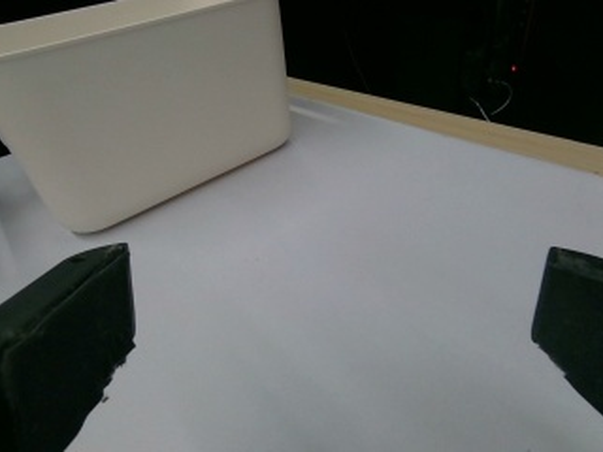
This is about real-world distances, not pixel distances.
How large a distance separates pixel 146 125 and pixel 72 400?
284mm

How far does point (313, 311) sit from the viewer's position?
242mm

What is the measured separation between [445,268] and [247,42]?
0.795 feet

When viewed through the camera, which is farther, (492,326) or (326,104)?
(326,104)

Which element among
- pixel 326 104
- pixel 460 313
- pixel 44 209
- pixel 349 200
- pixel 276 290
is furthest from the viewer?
pixel 326 104

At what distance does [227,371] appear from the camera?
0.709 feet

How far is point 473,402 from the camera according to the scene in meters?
0.188

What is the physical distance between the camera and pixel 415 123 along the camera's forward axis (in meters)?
0.483

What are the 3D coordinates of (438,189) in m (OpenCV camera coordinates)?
(0.109, -0.029, 0.329)

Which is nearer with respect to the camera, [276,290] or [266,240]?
[276,290]

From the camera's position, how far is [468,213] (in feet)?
0.982

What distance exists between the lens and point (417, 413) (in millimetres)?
186

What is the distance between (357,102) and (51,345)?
539 mm

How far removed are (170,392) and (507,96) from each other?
1.554 metres

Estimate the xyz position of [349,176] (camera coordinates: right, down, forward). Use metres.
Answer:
(0.042, -0.044, 0.362)

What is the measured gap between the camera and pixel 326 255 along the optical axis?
0.281 metres

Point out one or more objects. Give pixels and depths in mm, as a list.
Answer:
- bin (138,112): 308 mm

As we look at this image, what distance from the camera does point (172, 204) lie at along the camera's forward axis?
0.359 metres
